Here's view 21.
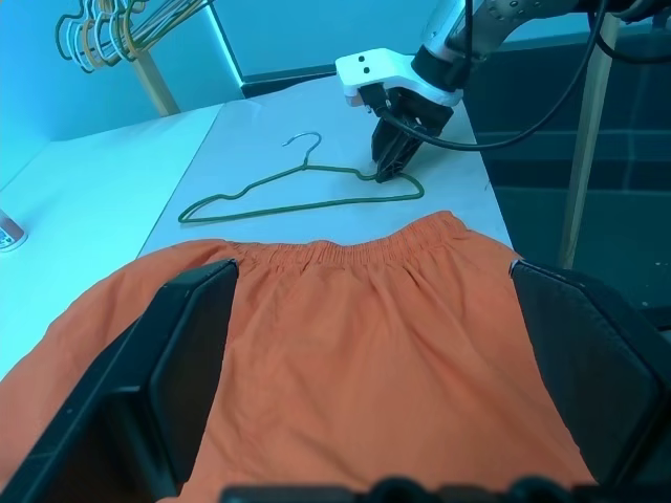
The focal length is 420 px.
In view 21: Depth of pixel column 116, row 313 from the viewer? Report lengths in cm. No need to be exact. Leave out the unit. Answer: 33
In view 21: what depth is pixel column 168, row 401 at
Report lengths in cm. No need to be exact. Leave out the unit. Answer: 7
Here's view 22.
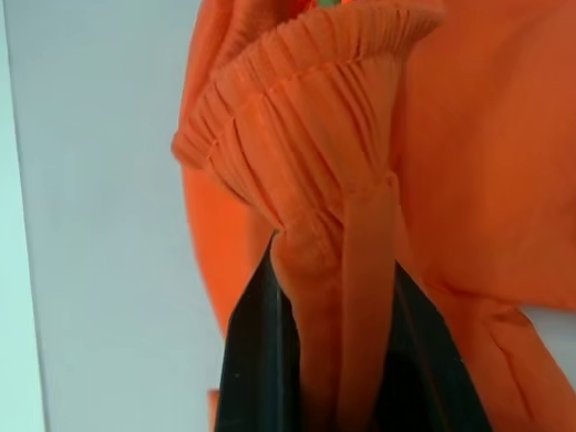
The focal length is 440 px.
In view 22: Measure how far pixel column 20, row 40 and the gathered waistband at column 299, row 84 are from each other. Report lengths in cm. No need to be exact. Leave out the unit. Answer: 44
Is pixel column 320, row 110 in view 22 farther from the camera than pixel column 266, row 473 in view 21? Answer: no
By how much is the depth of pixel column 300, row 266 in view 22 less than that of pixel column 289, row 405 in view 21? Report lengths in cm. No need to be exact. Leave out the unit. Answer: 20
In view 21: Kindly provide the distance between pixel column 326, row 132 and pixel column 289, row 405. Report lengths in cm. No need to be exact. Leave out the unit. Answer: 39
